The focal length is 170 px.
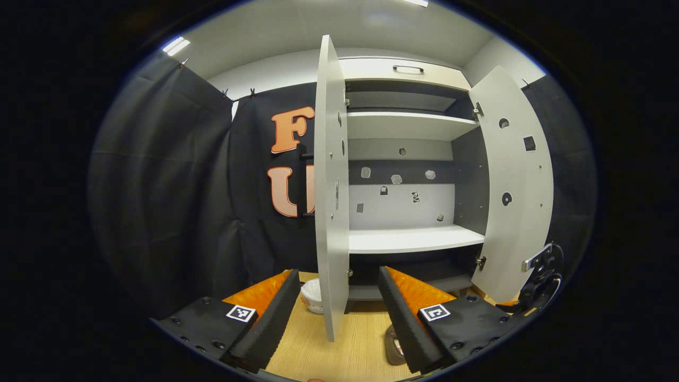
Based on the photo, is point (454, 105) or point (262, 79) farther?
point (262, 79)

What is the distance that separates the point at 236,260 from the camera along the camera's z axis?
0.773m

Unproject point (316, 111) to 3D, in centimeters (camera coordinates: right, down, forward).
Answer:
(-3.1, -13.2, 21.3)

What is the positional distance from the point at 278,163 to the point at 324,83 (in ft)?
2.594

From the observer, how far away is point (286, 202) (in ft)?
3.041

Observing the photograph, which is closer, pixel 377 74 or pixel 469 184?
pixel 377 74

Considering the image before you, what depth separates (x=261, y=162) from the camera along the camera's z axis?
94.3 centimetres

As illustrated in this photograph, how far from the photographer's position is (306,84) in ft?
3.234

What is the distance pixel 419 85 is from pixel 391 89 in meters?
0.121

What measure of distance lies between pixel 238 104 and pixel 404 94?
3.943 feet

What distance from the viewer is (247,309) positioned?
68mm

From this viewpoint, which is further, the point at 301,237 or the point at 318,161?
the point at 301,237

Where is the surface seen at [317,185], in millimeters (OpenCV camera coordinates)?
(-27, -11, 216)

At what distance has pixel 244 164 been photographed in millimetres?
935

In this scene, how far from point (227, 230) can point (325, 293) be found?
0.831 metres

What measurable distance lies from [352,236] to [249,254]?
68.6cm

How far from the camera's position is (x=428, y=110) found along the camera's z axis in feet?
2.294

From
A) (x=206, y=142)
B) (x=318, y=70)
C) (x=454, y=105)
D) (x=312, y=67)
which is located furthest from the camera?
(x=312, y=67)

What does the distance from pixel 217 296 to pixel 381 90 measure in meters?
1.406

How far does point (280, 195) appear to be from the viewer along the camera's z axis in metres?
0.929

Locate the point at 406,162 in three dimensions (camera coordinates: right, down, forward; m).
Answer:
(0.329, -0.170, 0.759)

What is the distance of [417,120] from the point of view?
0.505 m

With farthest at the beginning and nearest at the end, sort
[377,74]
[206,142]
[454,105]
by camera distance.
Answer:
[206,142]
[454,105]
[377,74]
